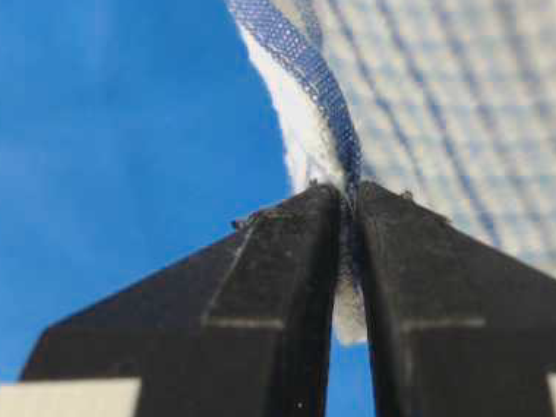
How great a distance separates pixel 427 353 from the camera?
8.4cm

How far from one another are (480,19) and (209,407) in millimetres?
275

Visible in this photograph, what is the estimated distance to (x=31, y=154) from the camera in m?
0.333

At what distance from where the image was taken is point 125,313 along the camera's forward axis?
0.300 feet

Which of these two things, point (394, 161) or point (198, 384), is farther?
point (394, 161)

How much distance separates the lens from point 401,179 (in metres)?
0.320

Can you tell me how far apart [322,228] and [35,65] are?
0.240m

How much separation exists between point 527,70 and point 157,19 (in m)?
0.132

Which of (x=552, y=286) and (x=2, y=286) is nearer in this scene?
(x=552, y=286)

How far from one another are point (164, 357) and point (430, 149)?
9.82 inches

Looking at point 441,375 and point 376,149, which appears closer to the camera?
point 441,375

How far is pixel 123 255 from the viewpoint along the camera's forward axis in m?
0.325

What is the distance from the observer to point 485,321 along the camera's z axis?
89 mm

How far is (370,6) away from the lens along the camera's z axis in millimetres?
332

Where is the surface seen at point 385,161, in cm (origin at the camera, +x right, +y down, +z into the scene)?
(3.6, -1.6, 32.1)

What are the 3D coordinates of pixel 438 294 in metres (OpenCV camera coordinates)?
(0.016, 0.009, 0.097)

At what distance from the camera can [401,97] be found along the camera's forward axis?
1.069 ft

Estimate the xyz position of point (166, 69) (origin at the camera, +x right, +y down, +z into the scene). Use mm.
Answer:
(-39, -49, 335)

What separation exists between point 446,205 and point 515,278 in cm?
22.0

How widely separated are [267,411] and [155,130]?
0.261 m

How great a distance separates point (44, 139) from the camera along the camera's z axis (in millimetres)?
334
